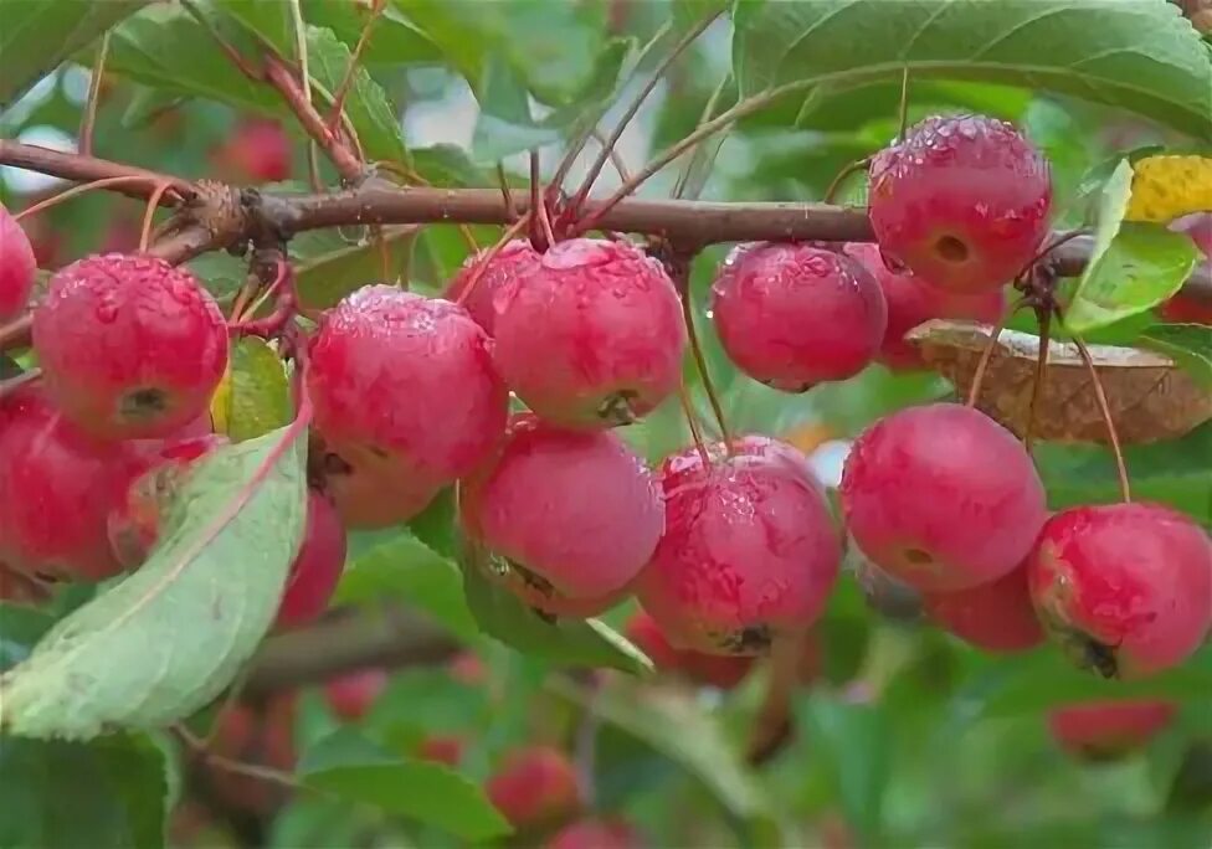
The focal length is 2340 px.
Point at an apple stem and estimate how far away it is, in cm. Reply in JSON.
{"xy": [636, 108], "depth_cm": 33.4}
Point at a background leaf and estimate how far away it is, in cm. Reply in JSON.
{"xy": [401, 786], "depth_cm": 42.5}
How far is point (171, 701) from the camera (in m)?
0.282
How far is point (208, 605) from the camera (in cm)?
29.1
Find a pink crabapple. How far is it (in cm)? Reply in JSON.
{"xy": [739, 548], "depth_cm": 33.3}
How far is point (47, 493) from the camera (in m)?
0.325
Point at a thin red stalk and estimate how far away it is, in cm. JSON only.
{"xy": [682, 148], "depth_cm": 34.0}
